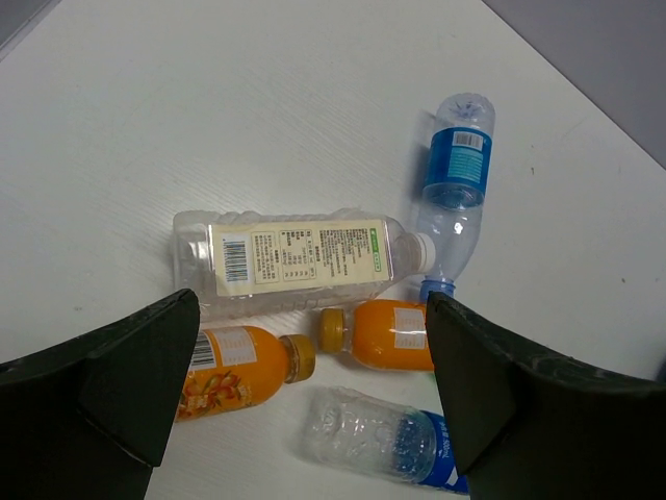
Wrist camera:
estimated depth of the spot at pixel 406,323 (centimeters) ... 34.8
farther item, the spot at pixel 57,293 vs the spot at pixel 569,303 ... spot at pixel 569,303
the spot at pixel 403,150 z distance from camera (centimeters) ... 45.2
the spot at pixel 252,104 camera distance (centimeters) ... 39.5
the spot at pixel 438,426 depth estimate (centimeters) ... 36.2
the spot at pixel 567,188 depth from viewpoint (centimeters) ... 54.1
